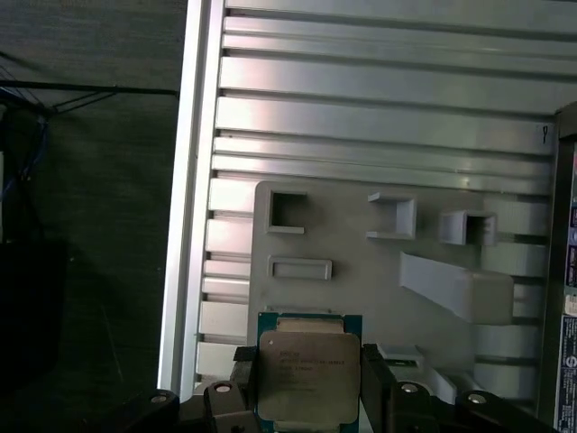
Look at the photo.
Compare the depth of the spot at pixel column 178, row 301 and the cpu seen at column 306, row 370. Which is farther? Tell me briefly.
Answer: That would be the spot at pixel column 178, row 301.
